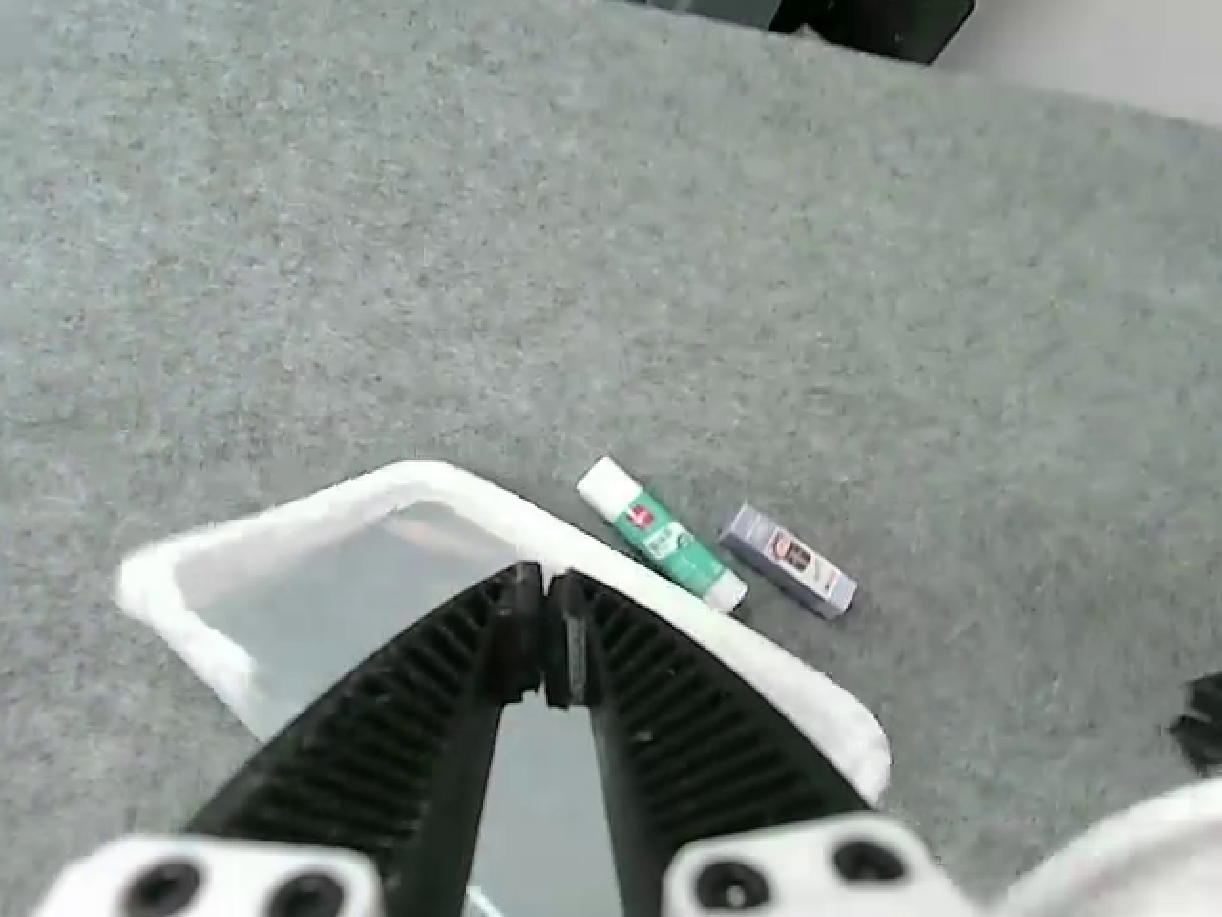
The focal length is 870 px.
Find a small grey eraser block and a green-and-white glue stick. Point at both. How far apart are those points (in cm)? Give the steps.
Small grey eraser block: pixel (787, 558), depth ≈ 36.5 cm
Green-and-white glue stick: pixel (663, 537), depth ≈ 35.1 cm
Difference across the image ≈ 5.4 cm
Depth difference = 36.5 − 35.1 = 1.4 cm
Total distance = √(difference across the image² + depth difference²) = √(5.4² + 1.4²) = 5.6 cm
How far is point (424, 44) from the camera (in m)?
0.44
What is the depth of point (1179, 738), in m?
0.39
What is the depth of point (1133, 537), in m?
0.43
